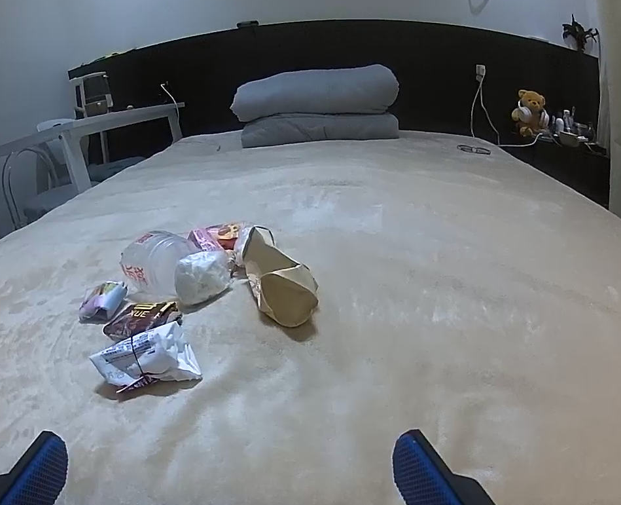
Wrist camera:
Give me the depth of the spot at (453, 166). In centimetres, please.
110.8 cm

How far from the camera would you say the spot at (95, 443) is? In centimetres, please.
23.6 cm

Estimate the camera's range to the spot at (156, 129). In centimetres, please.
205.4 cm

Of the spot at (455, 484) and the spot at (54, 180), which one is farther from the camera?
the spot at (54, 180)

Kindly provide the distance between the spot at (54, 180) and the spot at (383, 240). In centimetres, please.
182.0 cm

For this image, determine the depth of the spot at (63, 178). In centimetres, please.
173.3 cm

